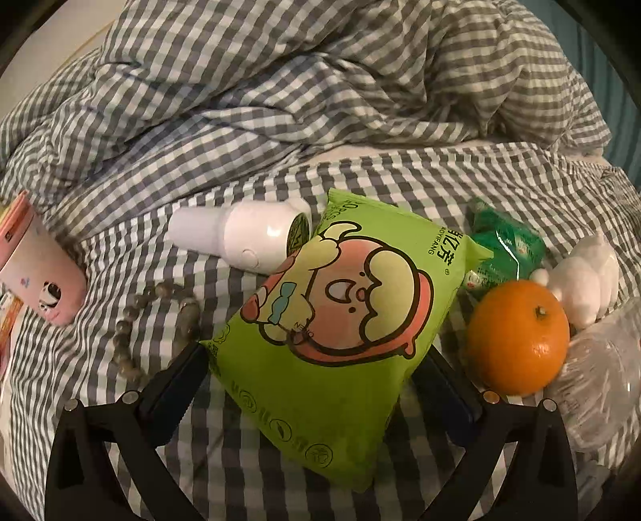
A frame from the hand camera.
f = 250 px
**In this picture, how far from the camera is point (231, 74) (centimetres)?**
14.9

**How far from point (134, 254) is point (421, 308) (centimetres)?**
23.1

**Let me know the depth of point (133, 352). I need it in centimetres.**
12.8

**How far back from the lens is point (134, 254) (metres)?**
0.186

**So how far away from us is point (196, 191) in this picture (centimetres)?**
21.4

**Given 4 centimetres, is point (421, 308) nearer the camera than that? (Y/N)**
N

